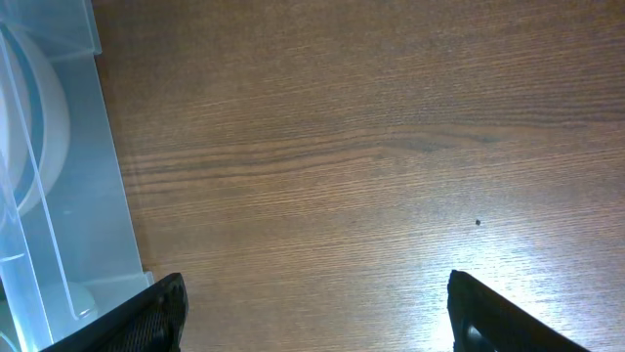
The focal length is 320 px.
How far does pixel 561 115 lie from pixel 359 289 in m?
0.230

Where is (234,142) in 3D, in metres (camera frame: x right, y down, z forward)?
(-0.067, -0.029, 0.283)

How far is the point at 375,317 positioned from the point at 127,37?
0.339 m

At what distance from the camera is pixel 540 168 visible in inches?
10.69

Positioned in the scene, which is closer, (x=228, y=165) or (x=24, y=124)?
(x=24, y=124)

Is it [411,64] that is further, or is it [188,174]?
[188,174]

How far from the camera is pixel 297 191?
0.285 m

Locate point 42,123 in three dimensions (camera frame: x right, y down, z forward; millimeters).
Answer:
(-196, -38, 230)

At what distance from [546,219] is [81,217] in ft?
1.391

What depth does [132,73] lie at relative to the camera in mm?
282

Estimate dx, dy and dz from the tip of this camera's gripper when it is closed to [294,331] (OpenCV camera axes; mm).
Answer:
(-14, 114, 205)

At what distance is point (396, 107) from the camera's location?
273 millimetres

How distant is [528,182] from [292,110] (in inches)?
8.46

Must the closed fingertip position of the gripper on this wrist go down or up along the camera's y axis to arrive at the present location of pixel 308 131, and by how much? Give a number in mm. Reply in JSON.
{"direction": "up", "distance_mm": 73}

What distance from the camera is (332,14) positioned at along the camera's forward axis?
26.7cm

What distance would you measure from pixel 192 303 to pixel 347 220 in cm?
16.8

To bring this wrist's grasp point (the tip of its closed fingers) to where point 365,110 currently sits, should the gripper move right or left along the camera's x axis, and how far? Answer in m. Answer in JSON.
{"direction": "right", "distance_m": 0.049}

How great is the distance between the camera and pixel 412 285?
28.9cm

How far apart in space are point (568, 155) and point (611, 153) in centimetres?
3.5

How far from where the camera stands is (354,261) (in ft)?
0.949

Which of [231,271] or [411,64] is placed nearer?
[411,64]

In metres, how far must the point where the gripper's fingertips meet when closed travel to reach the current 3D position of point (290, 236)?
0.197

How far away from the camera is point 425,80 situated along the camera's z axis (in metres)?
0.269

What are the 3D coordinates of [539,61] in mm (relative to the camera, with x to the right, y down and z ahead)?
(192, -95, 262)

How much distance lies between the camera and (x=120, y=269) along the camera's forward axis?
0.987 ft
